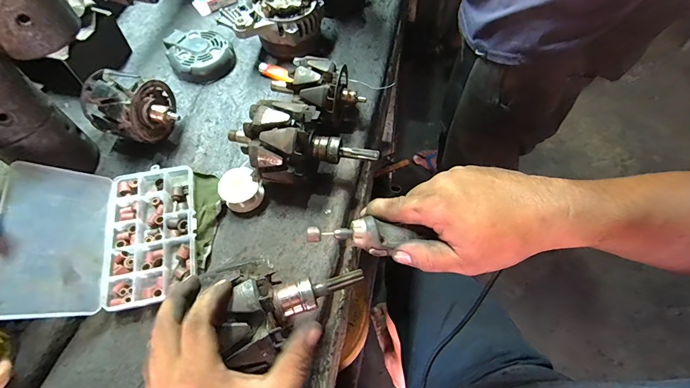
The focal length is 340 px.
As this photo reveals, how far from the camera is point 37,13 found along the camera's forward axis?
0.348 meters

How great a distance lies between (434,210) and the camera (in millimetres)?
284

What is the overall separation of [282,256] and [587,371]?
3.833 ft

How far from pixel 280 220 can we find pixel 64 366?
0.276 m

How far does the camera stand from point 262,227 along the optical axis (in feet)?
1.465

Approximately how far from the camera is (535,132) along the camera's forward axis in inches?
27.98

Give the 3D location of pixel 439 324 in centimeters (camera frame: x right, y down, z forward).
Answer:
(17.3, 24.1, 62.4)

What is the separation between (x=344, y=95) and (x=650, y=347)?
1.233m

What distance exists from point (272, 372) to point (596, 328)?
1.231 meters

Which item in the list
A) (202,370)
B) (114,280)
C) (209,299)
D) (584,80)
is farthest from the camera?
(584,80)

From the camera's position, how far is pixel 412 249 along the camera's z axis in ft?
0.975

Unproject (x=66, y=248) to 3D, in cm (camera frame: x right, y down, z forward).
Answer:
(-31.4, 6.2, 38.3)

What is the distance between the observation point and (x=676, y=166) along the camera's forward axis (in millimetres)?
1456

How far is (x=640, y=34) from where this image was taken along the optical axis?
0.526 meters

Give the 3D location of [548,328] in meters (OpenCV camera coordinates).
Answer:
(0.680, 0.450, 1.137)

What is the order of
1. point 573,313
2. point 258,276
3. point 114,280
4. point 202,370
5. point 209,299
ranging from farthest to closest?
point 573,313 > point 114,280 > point 258,276 > point 209,299 > point 202,370

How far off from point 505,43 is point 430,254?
0.438m

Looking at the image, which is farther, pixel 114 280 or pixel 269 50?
pixel 269 50

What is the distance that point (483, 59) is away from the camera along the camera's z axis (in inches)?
23.71

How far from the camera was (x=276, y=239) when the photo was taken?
439mm

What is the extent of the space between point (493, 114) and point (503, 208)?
48.2cm

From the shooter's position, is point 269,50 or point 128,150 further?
point 269,50

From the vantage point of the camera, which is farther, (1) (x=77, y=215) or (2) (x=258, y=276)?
(1) (x=77, y=215)
